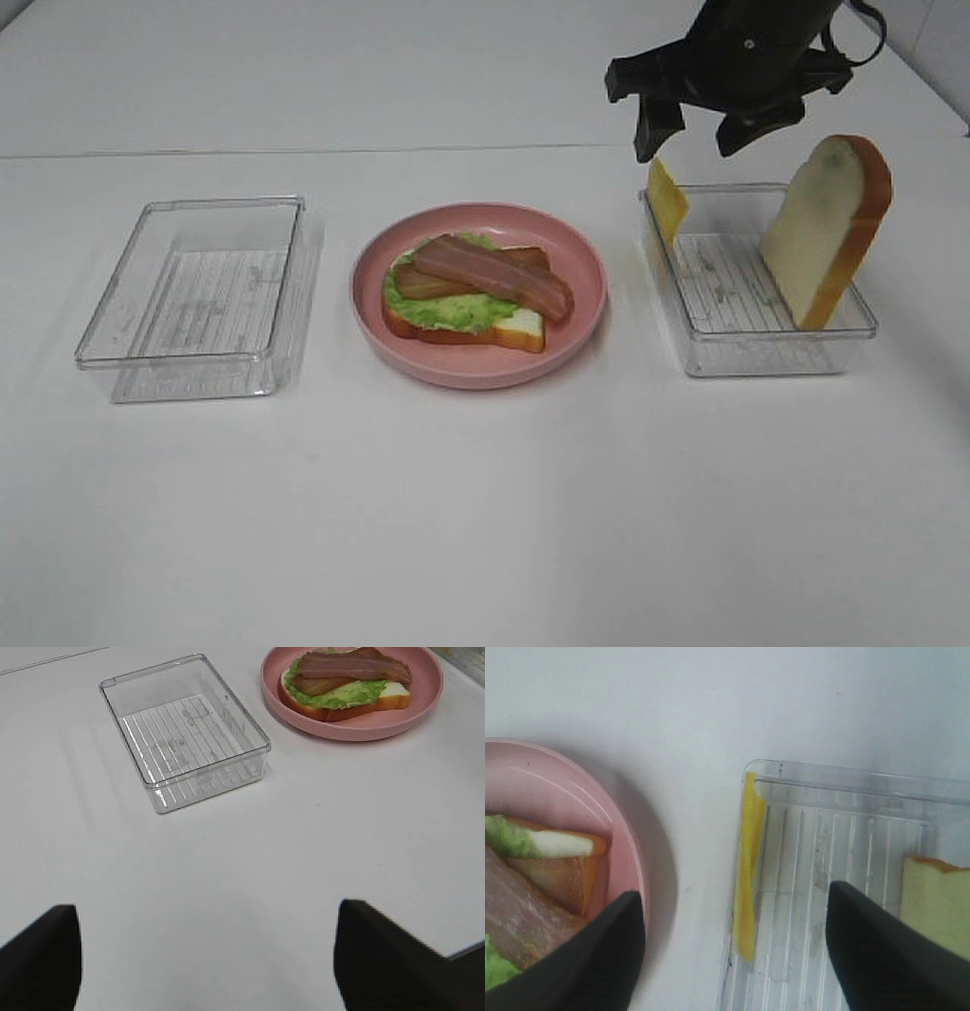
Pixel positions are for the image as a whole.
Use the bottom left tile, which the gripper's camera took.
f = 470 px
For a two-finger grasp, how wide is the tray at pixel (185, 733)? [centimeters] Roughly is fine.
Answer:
14 cm
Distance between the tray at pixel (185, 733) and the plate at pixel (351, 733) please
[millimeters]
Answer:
187 mm
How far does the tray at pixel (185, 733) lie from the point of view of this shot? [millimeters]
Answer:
552 mm
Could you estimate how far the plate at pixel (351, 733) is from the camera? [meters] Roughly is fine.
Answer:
0.50 m
